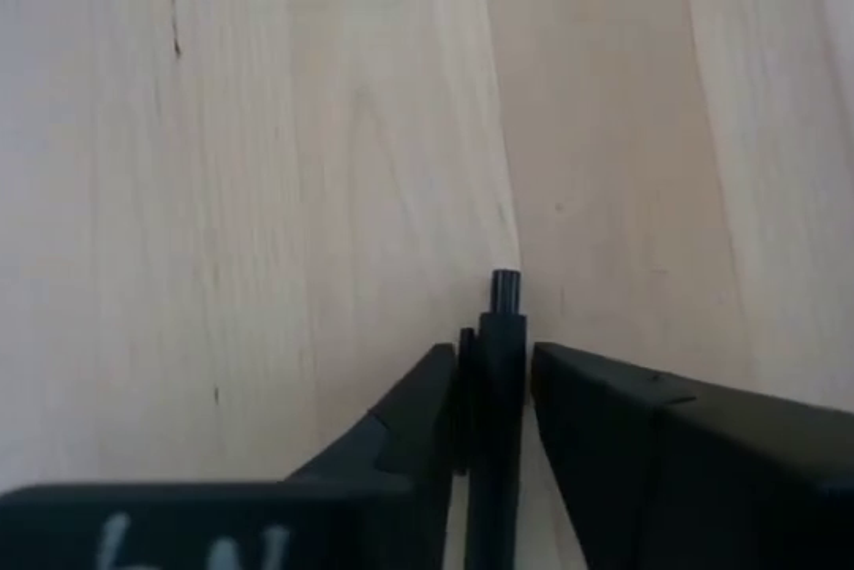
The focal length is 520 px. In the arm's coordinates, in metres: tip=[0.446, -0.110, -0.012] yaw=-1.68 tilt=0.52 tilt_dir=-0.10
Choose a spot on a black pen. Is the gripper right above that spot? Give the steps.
Black pen: pixel (502, 339)
Where the gripper would land: (500, 373)
Gap right in the picture ~ -0.001 m
Gap up in the picture ~ 0.007 m
Picture right, in the arm's axes = (cos(yaw), sin(yaw)) = (cos(-1.68), sin(-1.68)) = (-0.109, -0.994)
Picture up, in the arm's axes = (-sin(yaw), cos(yaw)) = (0.994, -0.109)
Move = gap right * picture right + gap up * picture up = -0.001 * (-0.109, -0.994) + 0.007 * (0.994, -0.109) = (0.007, 0.000) m
Goal = tip + move = (0.446, -0.110) + (0.007, 0.000) = (0.453, -0.110) m
Distance to move = sqrt(0.007**2 + 0.000**2) = 0.007 m
Lined up (within 0.02 m)? 0.007 < 0.02, so yes
